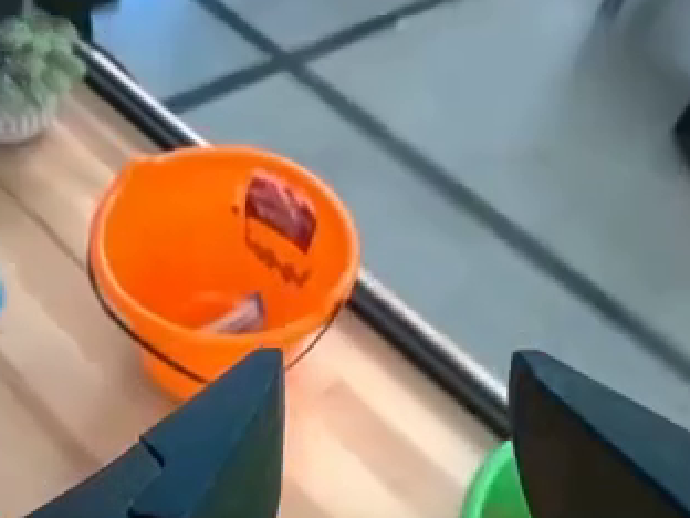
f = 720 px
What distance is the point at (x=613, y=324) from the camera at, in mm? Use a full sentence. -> From the viewpoint of this photo, the point at (x=613, y=324) is 1788 mm away.
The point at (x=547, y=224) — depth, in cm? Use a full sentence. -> In camera coordinates, the point at (x=547, y=224) has a depth of 198.7 cm.
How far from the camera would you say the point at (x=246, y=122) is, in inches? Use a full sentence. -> In camera coordinates, the point at (x=246, y=122) has a depth of 79.6 in.
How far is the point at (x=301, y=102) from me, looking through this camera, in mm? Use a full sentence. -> The depth of the point at (x=301, y=102) is 2131 mm.
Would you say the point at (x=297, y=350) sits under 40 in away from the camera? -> Yes.
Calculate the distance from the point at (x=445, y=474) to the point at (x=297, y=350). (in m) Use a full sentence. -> Measured point to point, the point at (x=445, y=474) and the point at (x=297, y=350) are 0.173 m apart.
